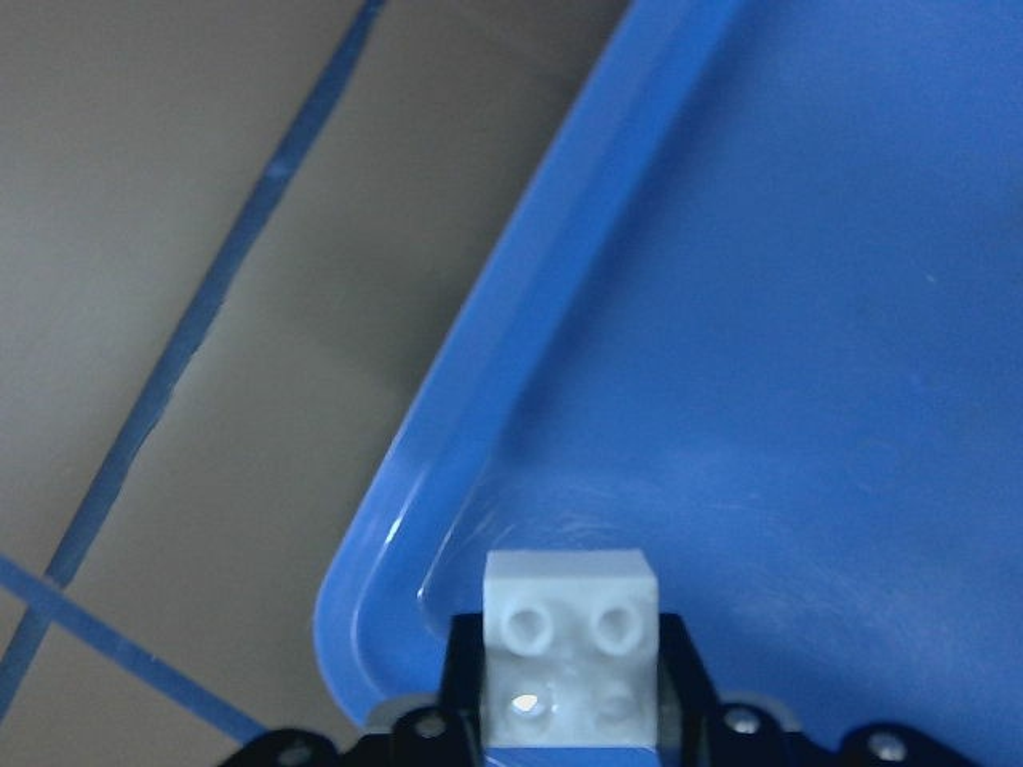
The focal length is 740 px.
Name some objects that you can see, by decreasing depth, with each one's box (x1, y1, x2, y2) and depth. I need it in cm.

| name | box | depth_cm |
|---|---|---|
| blue tape | [0, 554, 265, 741] | 26.5 |
| blue tape | [0, 0, 384, 722] | 25.5 |
| blue plastic tray | [315, 0, 1023, 764] | 23.3 |

